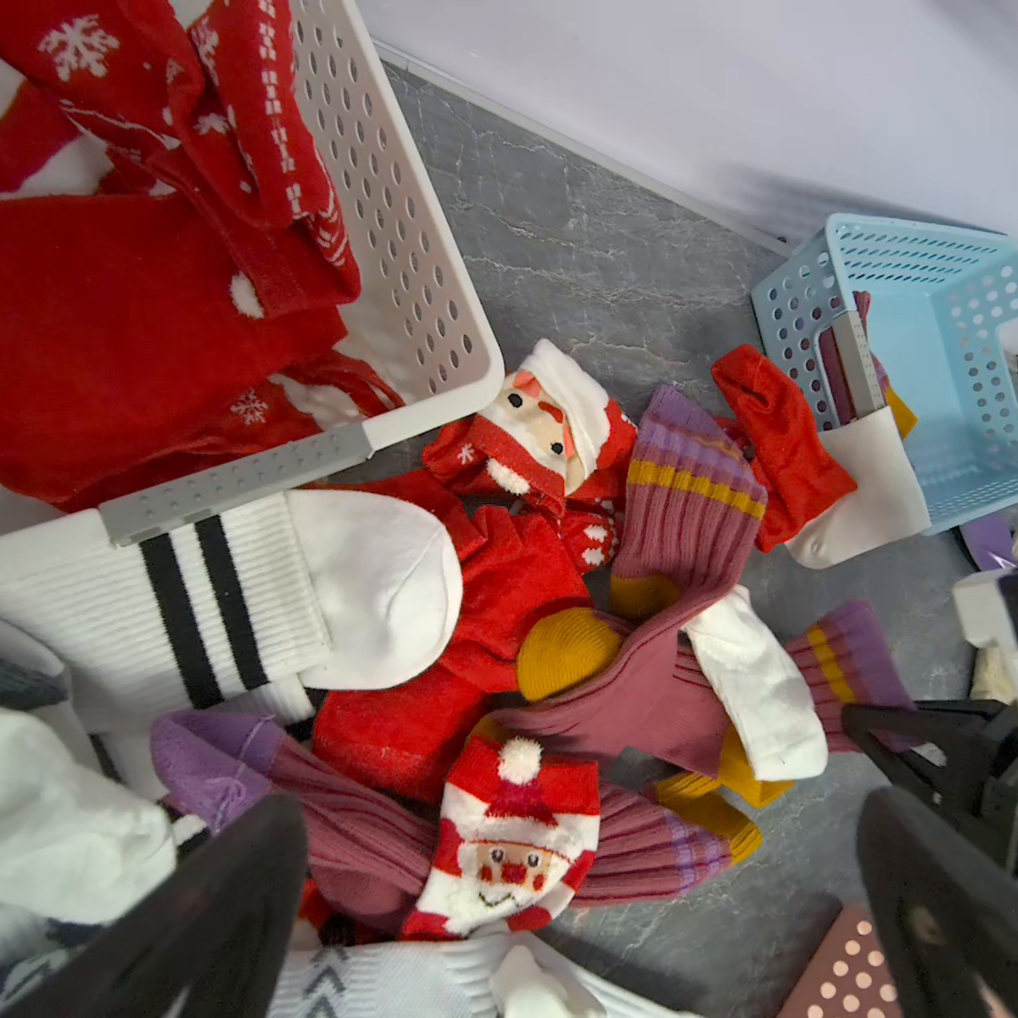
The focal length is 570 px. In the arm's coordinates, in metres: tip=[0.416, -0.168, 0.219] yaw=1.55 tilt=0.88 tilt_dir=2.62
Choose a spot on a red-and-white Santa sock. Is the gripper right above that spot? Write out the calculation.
Red-and-white Santa sock: pixel (520, 814)
Where the gripper would land: (362, 732)
Offset right in the image ~ 0.069 m
Offset up in the image ~ -0.036 m
Image right, in the arm's axes = (cos(yaw), sin(yaw)) = (cos(1.55), sin(1.55)) = (0.021, 1.000)
Image up, in the arm's axes = (-sin(yaw), cos(yaw)) = (-1.000, 0.021)
Move = offset right * image right + offset up * image up = 0.069 * (0.021, 1.000) + (-0.036) * (-1.000, 0.021) = (0.037, 0.068) m
Goal = tip + move = (0.416, -0.168) + (0.037, 0.068) = (0.453, -0.100) m
Distance to move = sqrt(0.037**2 + 0.068**2) = 0.077 m
Lined up (within 0.02 m)? 0.077 >= 0.02, so no
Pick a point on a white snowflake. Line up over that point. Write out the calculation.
White snowflake: pixel (79, 44)
Where the gripper would land: (362, 732)
Offset right in the image ~ -0.121 m
Offset up in the image ~ 0.212 m
Image right, in the arm's axes = (cos(yaw), sin(yaw)) = (cos(1.55), sin(1.55)) = (0.021, 1.000)
Image up, in the arm's axes = (-sin(yaw), cos(yaw)) = (-1.000, 0.021)
Move = offset right * image right + offset up * image up = -0.121 * (0.021, 1.000) + 0.212 * (-1.000, 0.021) = (-0.215, -0.117) m
Goal = tip + move = (0.416, -0.168) + (-0.215, -0.117) = (0.201, -0.285) m
Distance to move = sqrt((-0.215)**2 + (-0.117)**2) = 0.245 m
Lined up to begin with (within 0.02 m)? 0.245 >= 0.02, so no
